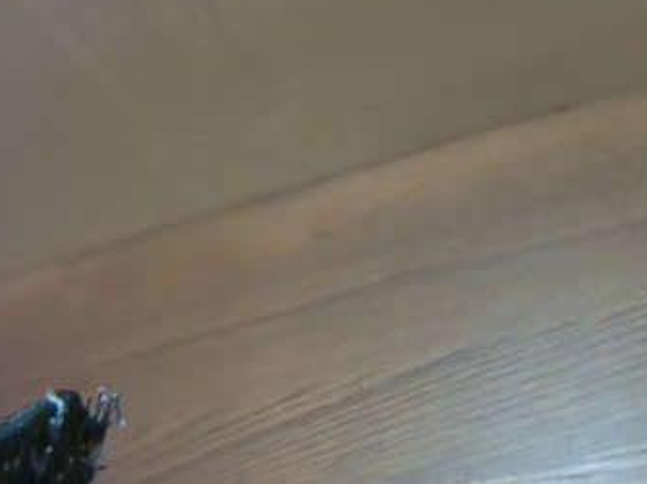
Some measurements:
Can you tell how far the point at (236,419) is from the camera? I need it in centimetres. roughly 66.0 cm
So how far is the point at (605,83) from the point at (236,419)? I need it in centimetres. roughly 53.7 cm
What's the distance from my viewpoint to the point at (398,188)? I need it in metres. roughly 0.726 m
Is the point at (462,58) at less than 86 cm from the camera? yes
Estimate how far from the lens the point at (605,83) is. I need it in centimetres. roughly 66.2 cm
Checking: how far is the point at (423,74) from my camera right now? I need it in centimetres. roughly 64.8 cm
